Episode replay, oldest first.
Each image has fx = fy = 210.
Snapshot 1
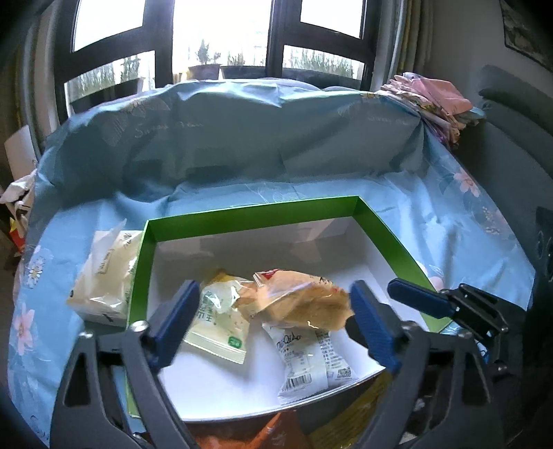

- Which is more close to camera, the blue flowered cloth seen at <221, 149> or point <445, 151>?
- The blue flowered cloth seen at <221, 149>
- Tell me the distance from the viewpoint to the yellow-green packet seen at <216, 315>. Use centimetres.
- 19 cm
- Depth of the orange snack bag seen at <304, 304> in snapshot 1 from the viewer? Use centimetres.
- 16 cm
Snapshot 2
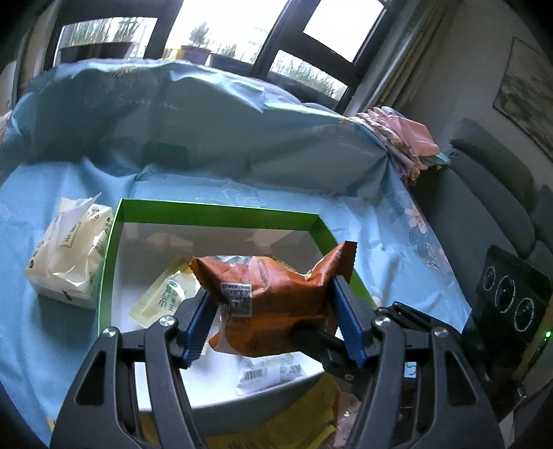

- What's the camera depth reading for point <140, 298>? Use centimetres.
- 17 cm
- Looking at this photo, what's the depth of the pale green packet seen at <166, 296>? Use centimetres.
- 19 cm
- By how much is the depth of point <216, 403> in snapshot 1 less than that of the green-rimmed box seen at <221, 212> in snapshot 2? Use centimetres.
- 11 cm
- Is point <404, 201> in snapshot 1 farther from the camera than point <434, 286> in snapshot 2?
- No
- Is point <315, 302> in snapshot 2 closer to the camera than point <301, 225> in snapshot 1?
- Yes
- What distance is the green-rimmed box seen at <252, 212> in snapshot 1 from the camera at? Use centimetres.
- 24 cm
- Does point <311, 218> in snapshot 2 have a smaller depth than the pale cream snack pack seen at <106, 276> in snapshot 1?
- No
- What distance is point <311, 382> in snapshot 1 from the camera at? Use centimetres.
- 14 cm
